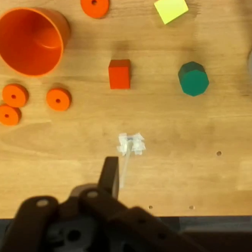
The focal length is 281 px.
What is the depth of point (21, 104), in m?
0.434
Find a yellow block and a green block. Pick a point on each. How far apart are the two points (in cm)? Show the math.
Yellow block: at (171, 8), depth ≈ 34.7 cm
Green block: at (194, 79), depth ≈ 38.1 cm
Gap across the image ≈ 8.9 cm
Depth gap = 38.1 − 34.7 = 3.4 cm
Straight-line distance = √(gap across the image² + depth gap²) = √(8.9² + 3.4²) = 9.5 cm
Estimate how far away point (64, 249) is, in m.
0.113
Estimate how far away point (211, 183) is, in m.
0.525
